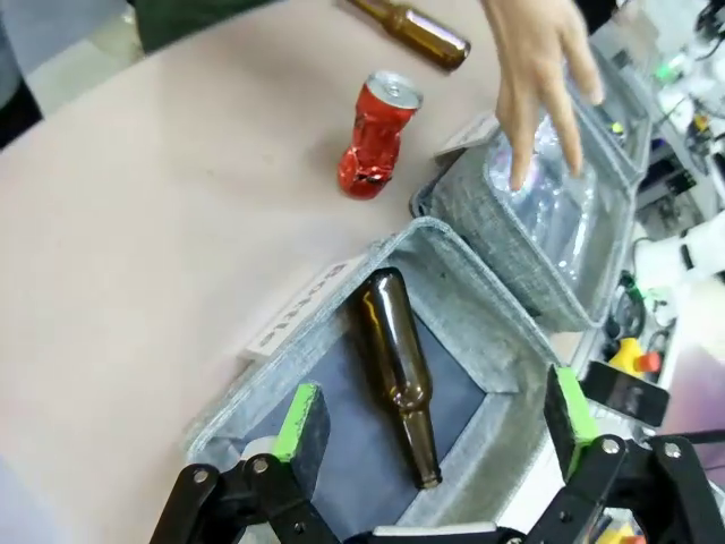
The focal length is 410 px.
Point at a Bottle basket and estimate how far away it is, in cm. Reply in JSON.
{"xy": [465, 329], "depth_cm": 40.3}
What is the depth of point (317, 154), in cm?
41.2
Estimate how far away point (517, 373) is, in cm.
39.7
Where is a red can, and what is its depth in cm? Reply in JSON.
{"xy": [376, 136], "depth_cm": 33.9}
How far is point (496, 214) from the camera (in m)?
0.35
